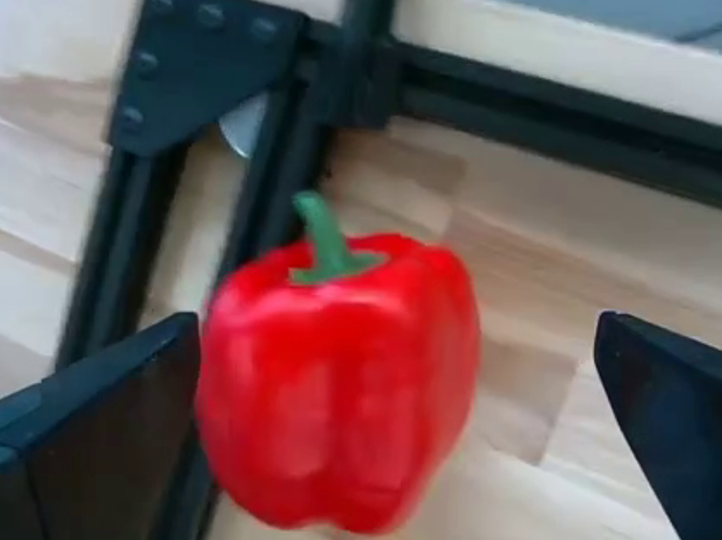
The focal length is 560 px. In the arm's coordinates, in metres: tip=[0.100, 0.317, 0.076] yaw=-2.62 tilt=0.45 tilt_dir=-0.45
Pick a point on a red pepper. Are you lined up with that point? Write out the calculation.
Red pepper: at (337, 378)
Spot straight below the gripper: (418, 323)
Error right in the picture: about -0.018 m
Error up in the picture: about -0.014 m
Picture right, in the arm's axes = (cos(yaw), sin(yaw)) = (cos(-2.62), sin(-2.62)) = (-0.867, -0.498)
Picture up, in the arm's axes = (-sin(yaw), cos(yaw)) = (0.498, -0.867)
Move = error right * picture right + error up * picture up = -0.018 * (-0.867, -0.498) + (-0.014) * (0.498, -0.867) = (0.009, 0.021) m
Goal = tip + move = (0.100, 0.317) + (0.009, 0.021) = (0.109, 0.338) m
Length of the move = sqrt(0.009^2 + 0.021^2) = 0.023 m
Lined up (within 0.02 m)? 0.023 >= 0.02, so no
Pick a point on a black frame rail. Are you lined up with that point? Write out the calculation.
Black frame rail: at (266, 185)
Spot straight below the gripper: (418, 323)
Error right in the picture: about -0.058 m
Error up in the picture: about 0.039 m
Picture right, in the arm's axes = (cos(yaw), sin(yaw)) = (cos(-2.62), sin(-2.62)) = (-0.867, -0.498)
Picture up, in the arm's axes = (-sin(yaw), cos(yaw)) = (0.498, -0.867)
Move = error right * picture right + error up * picture up = -0.058 * (-0.867, -0.498) + 0.039 * (0.498, -0.867) = (0.070, -0.005) m
Goal = tip + move = (0.100, 0.317) + (0.070, -0.005) = (0.170, 0.312) m
Length of the move = sqrt(0.070^2 + (-0.005)^2) = 0.070 m
Lined up (within 0.02 m)? 0.070 >= 0.02, so no
